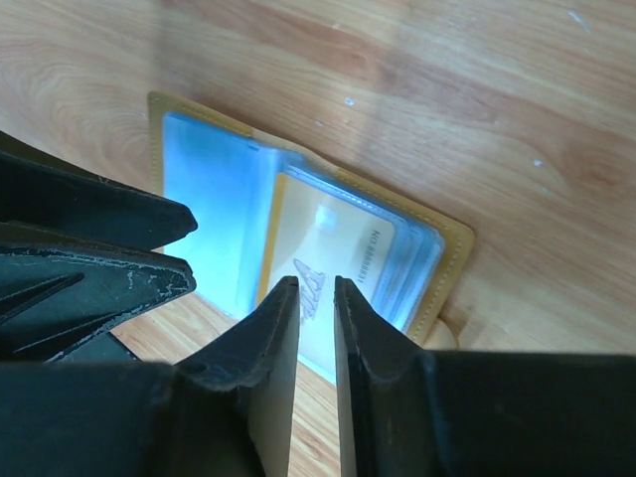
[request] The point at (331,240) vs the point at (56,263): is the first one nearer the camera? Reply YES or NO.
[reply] NO.
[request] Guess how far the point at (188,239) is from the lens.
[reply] About 8.7 inches.
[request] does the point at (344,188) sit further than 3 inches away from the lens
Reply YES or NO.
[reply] YES.
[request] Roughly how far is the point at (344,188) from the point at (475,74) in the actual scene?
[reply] About 2.4 inches.
